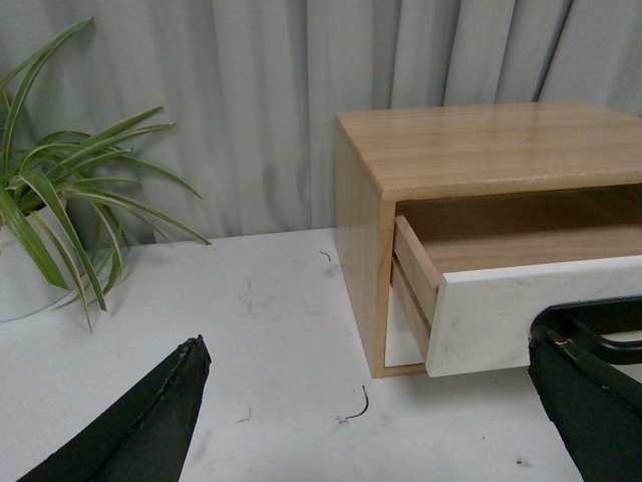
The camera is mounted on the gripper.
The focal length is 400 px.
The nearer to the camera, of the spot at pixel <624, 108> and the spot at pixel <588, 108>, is the spot at pixel <588, 108>.
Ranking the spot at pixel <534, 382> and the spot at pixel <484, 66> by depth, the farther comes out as the spot at pixel <484, 66>.
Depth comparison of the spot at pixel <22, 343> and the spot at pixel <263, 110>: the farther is the spot at pixel <263, 110>.
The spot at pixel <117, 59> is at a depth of 49.4 cm.
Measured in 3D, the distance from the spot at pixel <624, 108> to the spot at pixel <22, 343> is 88.4 cm.
